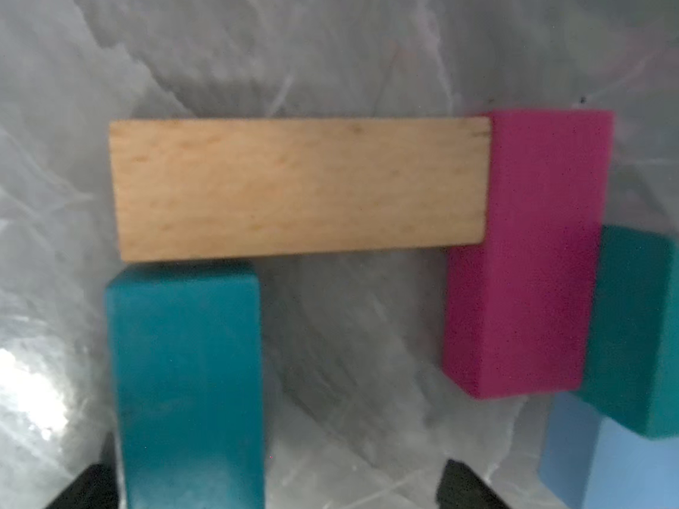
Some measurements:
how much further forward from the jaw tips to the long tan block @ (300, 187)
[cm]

0.9 cm more.

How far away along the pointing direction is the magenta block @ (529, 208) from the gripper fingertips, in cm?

The magenta block @ (529, 208) is 1.4 cm ahead.

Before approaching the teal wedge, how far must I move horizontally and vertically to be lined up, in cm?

7.5 cm to the right and 4.2 cm up in the gripper frame.

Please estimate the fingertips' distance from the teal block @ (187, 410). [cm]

That's about 3.5 cm.

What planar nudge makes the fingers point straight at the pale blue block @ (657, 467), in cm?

Go 9.0 cm to the right and 0.2 cm up.

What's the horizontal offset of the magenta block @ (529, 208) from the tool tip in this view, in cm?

Probably 4.9 cm to the right.

